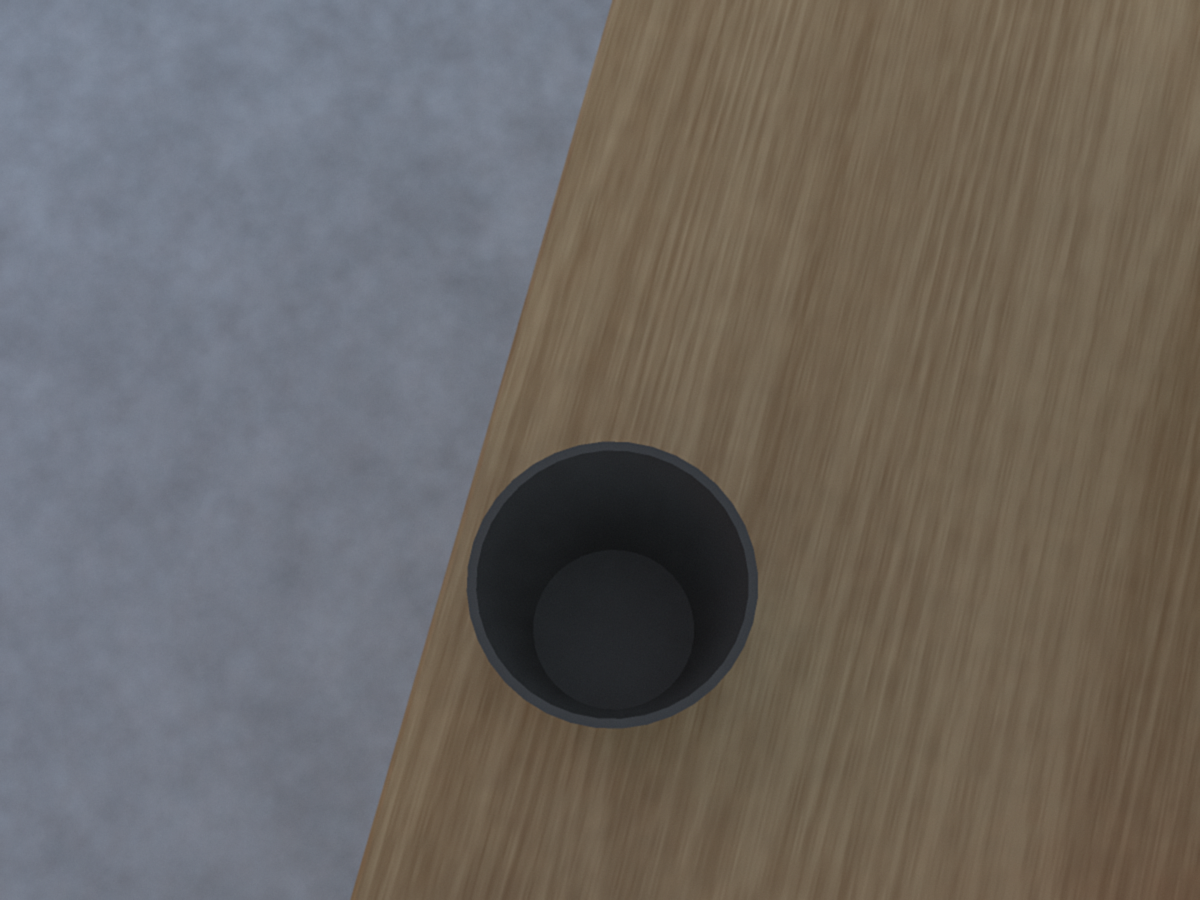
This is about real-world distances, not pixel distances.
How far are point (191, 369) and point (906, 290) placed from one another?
0.903 m

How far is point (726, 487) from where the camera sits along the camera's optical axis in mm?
686

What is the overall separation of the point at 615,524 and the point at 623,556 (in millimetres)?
27

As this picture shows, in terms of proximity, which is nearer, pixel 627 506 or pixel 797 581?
pixel 627 506

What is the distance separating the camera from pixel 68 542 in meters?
1.456

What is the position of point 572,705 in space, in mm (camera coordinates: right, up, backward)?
(-9, -85, -618)

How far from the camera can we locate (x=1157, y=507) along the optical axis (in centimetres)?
68.2

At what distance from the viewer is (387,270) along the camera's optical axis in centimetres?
151.1

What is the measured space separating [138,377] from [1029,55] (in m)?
0.938

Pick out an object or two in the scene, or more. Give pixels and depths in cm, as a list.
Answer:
- cup [612,585]: 67.3 cm

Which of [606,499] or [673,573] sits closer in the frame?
[606,499]

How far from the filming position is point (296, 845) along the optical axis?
1394mm

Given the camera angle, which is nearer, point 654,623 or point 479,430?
point 654,623

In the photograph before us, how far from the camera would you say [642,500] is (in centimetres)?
62.8

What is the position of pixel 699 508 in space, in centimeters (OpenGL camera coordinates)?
(3.3, -1.9, -60.7)

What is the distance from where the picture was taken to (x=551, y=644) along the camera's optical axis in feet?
2.192

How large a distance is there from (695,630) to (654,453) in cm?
9.9

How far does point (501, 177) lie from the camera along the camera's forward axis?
1.531 m
